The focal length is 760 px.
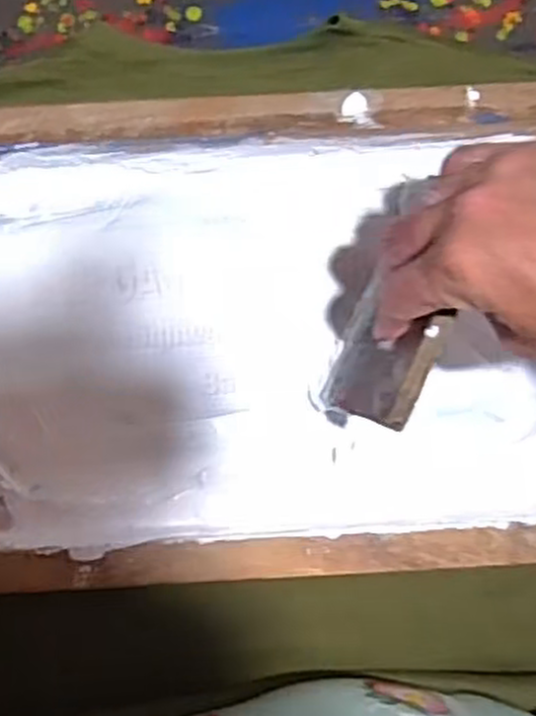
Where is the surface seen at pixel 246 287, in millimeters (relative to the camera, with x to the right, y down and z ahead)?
(-14, -44, 477)

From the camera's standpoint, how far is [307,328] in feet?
1.559

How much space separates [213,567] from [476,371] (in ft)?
0.643

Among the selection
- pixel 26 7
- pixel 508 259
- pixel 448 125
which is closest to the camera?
pixel 508 259

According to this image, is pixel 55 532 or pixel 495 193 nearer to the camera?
pixel 495 193

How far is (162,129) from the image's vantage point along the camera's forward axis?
1.404 feet

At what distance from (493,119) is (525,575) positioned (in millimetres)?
276

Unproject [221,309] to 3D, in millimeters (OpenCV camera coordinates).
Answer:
(-29, -31, 473)

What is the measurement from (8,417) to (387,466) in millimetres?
229

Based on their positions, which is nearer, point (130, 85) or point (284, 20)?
point (130, 85)

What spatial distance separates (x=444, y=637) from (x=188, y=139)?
12.87 inches

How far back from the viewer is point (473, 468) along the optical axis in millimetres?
473

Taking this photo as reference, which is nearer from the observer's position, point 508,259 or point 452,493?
point 508,259

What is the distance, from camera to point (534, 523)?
43.3cm

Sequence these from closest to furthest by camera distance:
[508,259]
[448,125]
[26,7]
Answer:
1. [508,259]
2. [448,125]
3. [26,7]

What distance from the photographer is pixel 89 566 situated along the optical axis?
16.62 inches

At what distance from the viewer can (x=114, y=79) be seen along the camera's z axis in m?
0.458

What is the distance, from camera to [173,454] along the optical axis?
0.463 meters

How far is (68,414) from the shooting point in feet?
1.502

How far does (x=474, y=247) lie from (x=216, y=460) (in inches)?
8.58

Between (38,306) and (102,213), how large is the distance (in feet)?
0.229

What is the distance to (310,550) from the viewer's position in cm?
42.4

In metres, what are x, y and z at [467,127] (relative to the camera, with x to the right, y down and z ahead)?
(0.117, -0.135, 0.444)
